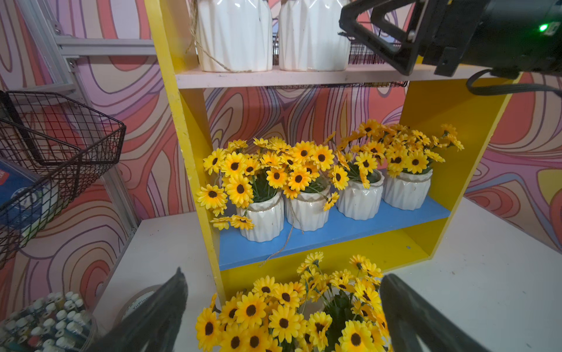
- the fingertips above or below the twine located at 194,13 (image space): below
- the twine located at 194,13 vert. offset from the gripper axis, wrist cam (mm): up: 133
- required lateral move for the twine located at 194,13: left
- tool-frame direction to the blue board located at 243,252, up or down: down
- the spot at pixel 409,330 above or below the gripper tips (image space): below
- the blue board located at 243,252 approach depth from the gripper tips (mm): 186
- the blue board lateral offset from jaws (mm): left: 68
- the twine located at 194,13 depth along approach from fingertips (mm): 186
